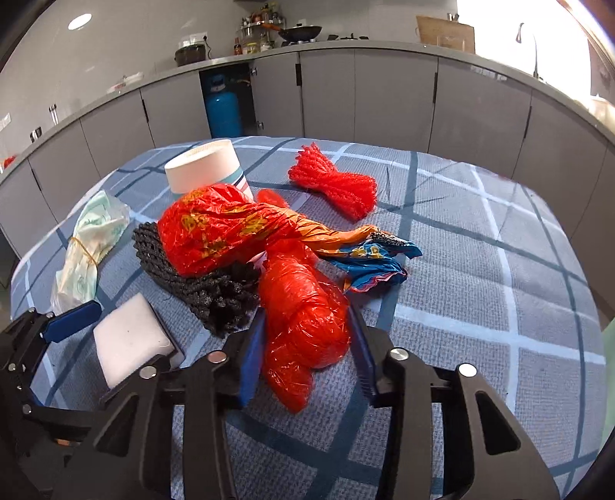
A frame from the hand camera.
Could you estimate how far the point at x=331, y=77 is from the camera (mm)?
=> 1045 millimetres
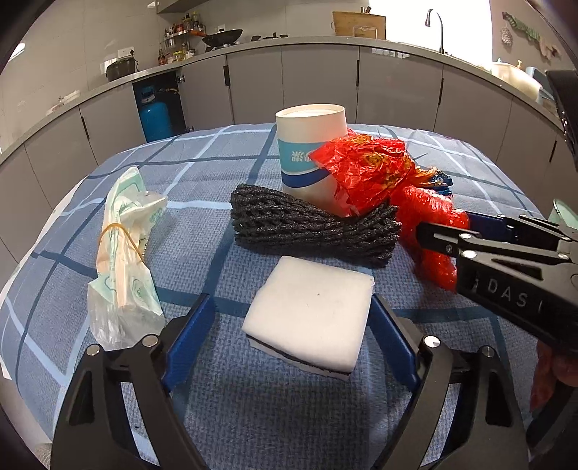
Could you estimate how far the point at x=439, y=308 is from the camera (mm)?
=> 120 millimetres
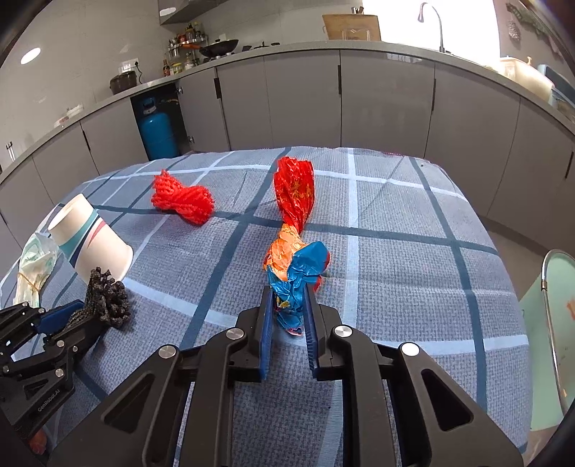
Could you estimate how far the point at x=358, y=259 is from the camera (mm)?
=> 174 millimetres
